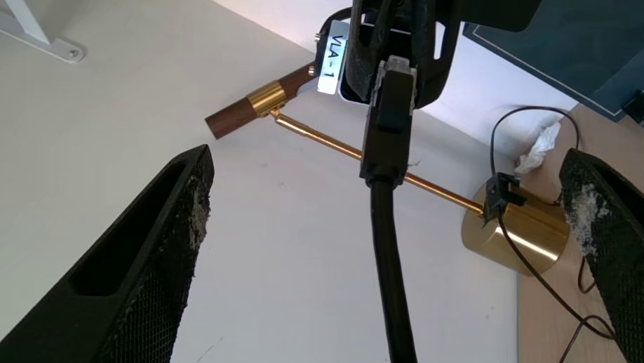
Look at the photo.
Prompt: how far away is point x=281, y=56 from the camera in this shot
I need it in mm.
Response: 777

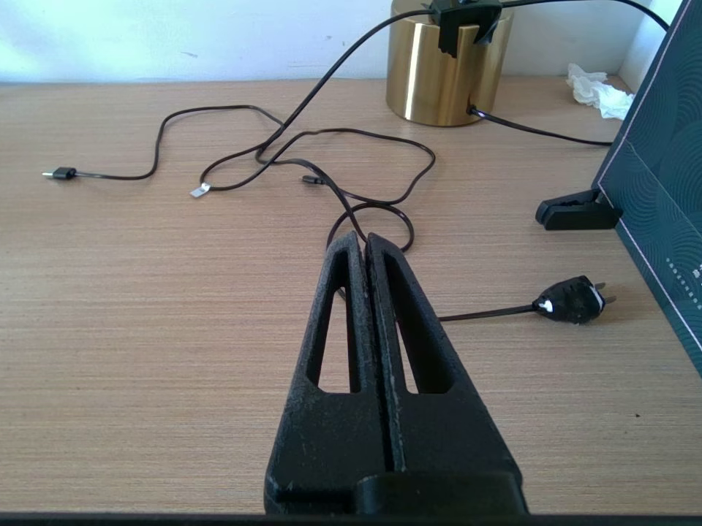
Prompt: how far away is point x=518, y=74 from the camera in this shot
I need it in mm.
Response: 588

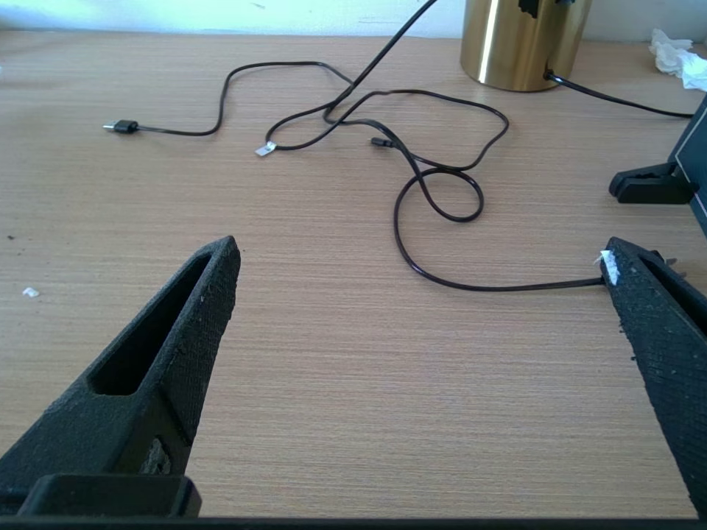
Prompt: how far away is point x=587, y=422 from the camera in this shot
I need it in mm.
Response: 269

